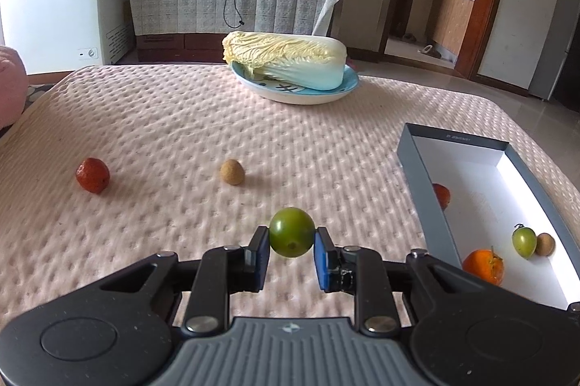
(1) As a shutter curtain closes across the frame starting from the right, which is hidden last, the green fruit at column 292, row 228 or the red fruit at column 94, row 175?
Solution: the red fruit
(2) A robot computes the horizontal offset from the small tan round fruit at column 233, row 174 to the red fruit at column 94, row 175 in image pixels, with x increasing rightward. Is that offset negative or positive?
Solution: negative
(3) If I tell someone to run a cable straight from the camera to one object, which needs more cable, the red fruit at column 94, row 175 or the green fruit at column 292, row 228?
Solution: the red fruit
